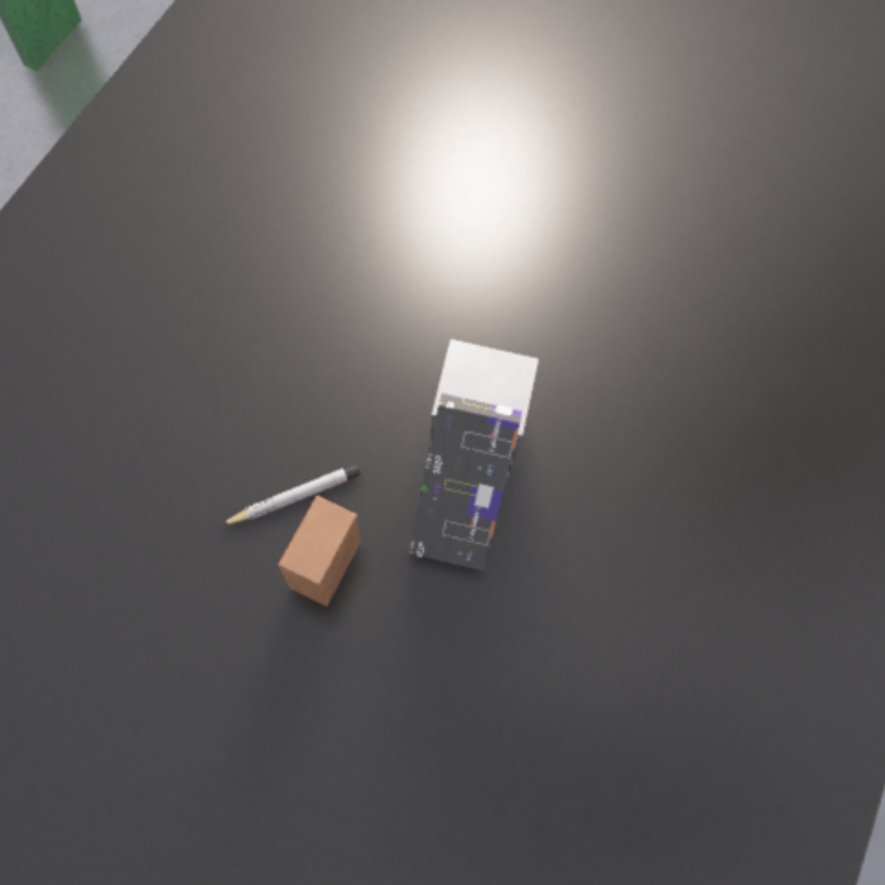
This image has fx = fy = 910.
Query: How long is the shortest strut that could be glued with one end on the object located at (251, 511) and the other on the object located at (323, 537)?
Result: 1.2 inches.
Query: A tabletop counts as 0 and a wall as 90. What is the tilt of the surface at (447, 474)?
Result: 53°.
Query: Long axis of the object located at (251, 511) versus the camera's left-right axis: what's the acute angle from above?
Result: 25°.
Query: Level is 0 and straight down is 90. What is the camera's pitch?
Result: 68°.
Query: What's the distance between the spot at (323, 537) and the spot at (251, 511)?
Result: 4.5 inches.
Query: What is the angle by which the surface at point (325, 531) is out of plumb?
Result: 90°.
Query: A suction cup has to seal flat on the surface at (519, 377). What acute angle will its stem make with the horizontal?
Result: 90°.
